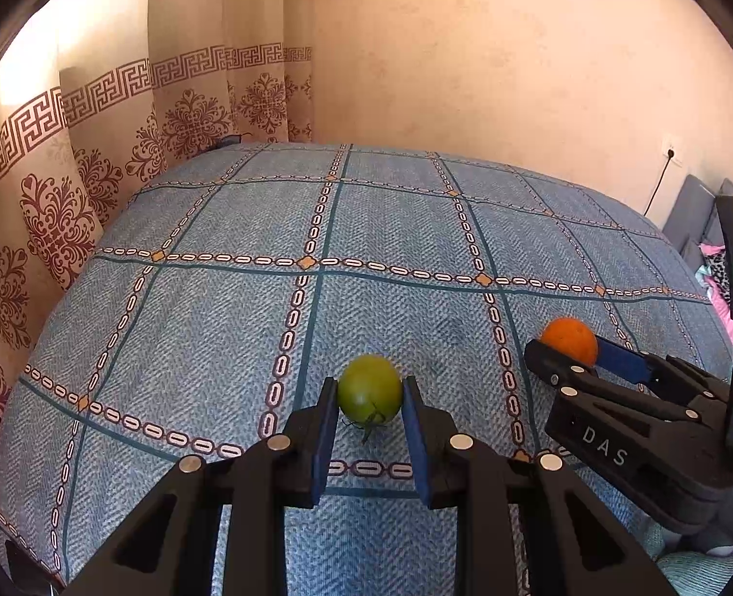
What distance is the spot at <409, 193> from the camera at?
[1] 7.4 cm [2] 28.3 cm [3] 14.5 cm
2
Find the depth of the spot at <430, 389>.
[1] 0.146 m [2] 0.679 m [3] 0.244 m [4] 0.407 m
1
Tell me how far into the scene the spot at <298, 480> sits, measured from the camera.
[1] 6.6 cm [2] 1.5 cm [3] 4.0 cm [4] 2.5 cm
1
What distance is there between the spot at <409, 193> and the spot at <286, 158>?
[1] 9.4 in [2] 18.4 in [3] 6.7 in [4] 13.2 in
3
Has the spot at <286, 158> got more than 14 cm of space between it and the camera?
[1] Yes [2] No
1
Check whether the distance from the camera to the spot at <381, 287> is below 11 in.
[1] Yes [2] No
1
